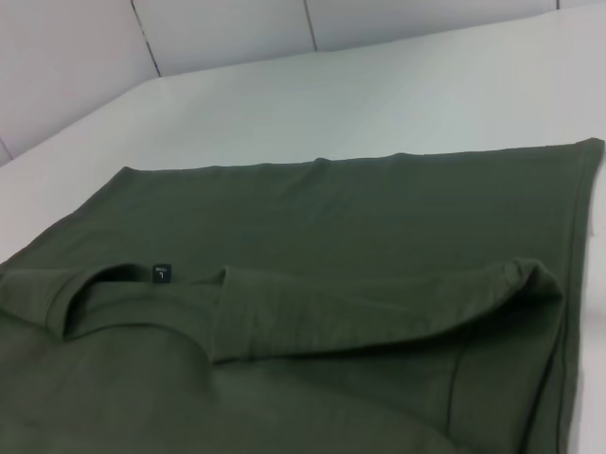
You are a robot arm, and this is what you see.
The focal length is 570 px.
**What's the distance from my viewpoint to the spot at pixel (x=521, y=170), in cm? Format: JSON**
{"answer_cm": 46.7}

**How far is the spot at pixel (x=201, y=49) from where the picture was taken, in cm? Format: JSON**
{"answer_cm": 112.7}

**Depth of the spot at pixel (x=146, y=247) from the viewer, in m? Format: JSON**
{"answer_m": 0.529}

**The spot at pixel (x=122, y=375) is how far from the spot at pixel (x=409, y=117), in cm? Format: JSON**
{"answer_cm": 41.5}

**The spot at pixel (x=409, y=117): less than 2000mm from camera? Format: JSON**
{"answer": true}

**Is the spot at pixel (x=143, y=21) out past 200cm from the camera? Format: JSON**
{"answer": false}

